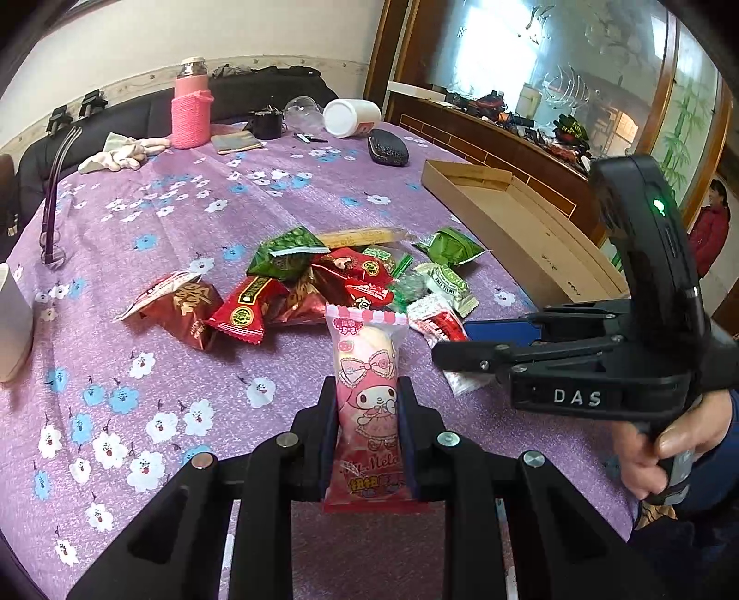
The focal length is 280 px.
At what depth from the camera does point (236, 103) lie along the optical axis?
1019 mm

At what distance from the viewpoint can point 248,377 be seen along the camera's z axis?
15.1 centimetres

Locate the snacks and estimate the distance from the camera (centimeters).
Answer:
[324,282], 17.7 centimeters

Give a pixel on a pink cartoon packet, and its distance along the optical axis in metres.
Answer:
[367,393], 0.105 metres

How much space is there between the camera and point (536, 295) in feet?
0.80

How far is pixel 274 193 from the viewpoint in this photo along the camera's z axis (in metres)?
0.29

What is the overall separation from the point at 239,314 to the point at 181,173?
32.4 centimetres

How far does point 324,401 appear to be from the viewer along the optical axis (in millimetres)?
98

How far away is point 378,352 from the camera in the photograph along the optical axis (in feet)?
0.39

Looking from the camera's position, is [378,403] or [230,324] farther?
[230,324]

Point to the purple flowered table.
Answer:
(185, 194)

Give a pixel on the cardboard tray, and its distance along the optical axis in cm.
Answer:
[531,217], 40.6 cm

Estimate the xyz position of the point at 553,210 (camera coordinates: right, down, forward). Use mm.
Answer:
(310, -167, 379)

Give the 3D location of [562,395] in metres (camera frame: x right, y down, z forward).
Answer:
(0.075, 0.033, 0.086)

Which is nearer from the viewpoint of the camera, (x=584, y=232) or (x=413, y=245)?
(x=413, y=245)

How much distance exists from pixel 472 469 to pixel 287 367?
123 millimetres

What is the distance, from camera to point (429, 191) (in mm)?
379

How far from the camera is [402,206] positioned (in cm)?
32.5

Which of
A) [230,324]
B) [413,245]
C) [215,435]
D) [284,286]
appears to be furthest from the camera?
[413,245]

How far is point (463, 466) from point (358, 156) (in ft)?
1.56

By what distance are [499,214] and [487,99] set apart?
0.99 m
